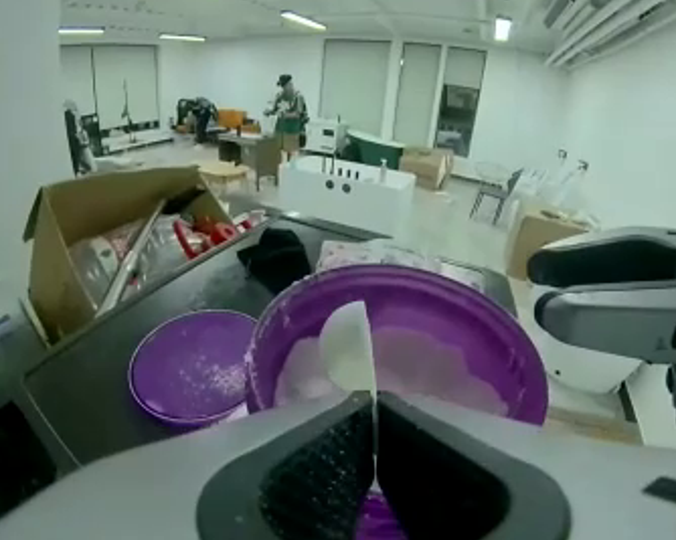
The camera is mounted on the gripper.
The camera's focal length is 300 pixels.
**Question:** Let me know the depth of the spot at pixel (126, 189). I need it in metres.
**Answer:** 0.79

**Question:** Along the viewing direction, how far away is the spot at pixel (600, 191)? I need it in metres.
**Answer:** 2.37

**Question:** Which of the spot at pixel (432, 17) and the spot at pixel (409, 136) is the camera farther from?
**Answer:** spot at pixel (409, 136)

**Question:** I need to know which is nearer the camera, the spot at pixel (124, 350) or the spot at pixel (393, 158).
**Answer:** spot at pixel (124, 350)

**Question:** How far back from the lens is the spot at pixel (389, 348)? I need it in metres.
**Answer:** 0.23

